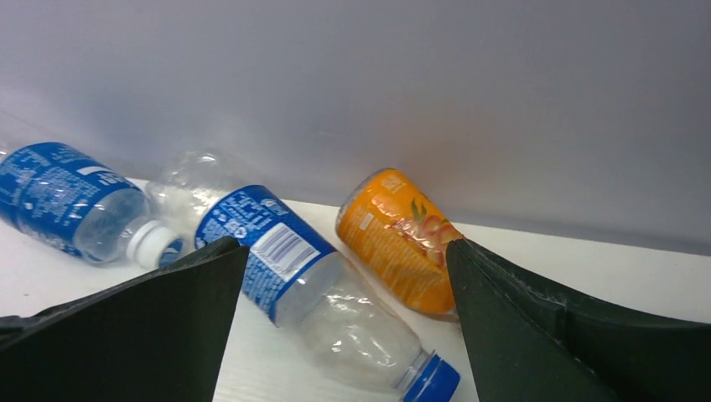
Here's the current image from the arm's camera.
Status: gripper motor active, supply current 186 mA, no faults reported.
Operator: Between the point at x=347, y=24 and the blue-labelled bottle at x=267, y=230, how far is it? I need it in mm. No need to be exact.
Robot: 119 millimetres
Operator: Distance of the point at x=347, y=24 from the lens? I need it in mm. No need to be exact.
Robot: 169 millimetres
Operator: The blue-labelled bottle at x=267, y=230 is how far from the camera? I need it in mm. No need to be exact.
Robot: 213 millimetres
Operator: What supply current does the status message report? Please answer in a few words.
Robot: 186 mA
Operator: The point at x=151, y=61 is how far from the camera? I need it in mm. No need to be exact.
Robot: 205 millimetres
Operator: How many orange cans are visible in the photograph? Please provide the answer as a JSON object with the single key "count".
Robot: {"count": 1}
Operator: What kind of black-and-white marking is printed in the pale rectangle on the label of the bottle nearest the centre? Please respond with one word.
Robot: Barcode
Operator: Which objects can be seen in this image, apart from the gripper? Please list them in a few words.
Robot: Plastic bottles and a drinks can
